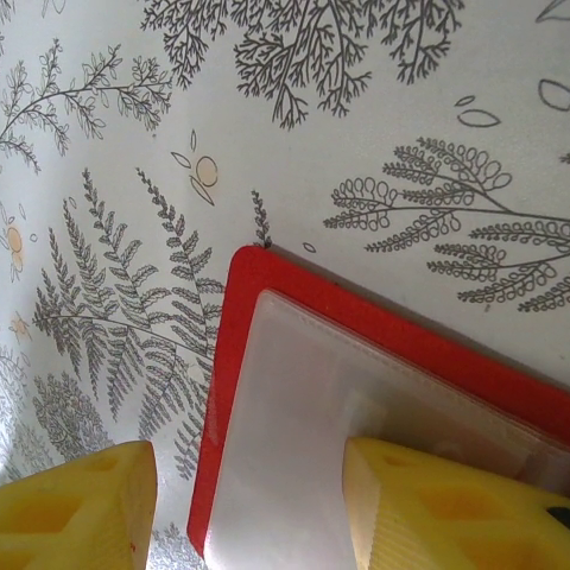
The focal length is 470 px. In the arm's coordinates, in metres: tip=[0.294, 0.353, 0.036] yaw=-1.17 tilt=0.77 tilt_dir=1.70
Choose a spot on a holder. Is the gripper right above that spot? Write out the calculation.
Holder: at (299, 392)
Where the gripper would land: (303, 425)
Offset right in the image ≈ -0.001 m
Offset up in the image ≈ 0.007 m
Image right, in the arm's axes = (cos(yaw), sin(yaw)) = (cos(-1.17), sin(-1.17)) = (0.390, -0.921)
Image up, in the arm's axes = (-sin(yaw), cos(yaw)) = (0.921, 0.390)
Move = offset right × image right + offset up × image up = -0.001 × (0.390, -0.921) + 0.007 × (0.921, 0.390) = (0.006, 0.004) m
Goal = tip + move = (0.294, 0.353) + (0.006, 0.004) = (0.300, 0.357) m
Distance to move = √(0.006² + 0.004²) = 0.007 m
Lined up (within 0.02 m)? 0.007 < 0.02, so yes
